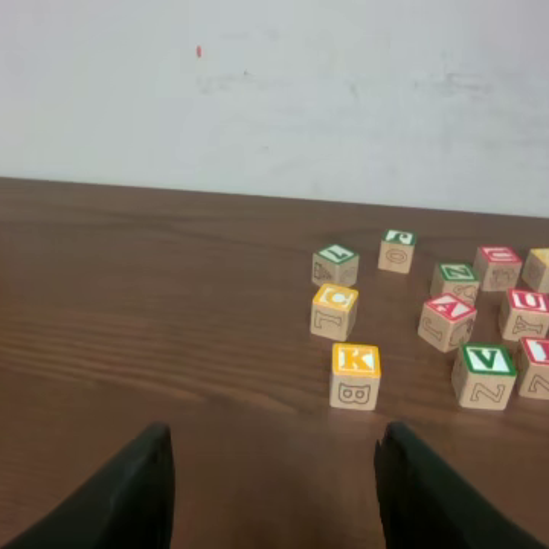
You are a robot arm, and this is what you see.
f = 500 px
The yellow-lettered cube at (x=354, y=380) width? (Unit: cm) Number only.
3.0
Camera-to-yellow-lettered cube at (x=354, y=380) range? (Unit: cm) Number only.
31.0
